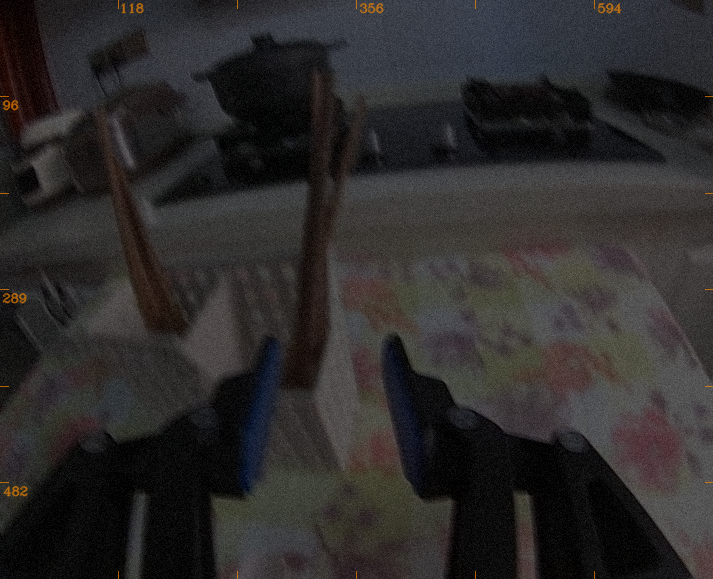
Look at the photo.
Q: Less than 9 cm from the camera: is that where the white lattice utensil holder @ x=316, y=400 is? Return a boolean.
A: False
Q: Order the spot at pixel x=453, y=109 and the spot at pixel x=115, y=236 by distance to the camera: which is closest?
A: The spot at pixel x=115, y=236.
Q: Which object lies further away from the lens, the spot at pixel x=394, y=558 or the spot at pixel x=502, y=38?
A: The spot at pixel x=502, y=38.
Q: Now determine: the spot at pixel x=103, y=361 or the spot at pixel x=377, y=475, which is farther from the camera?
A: The spot at pixel x=103, y=361.
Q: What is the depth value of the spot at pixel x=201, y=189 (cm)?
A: Roughly 52.2 cm.
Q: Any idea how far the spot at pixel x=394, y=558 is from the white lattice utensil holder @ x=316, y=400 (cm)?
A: Roughly 12.7 cm.
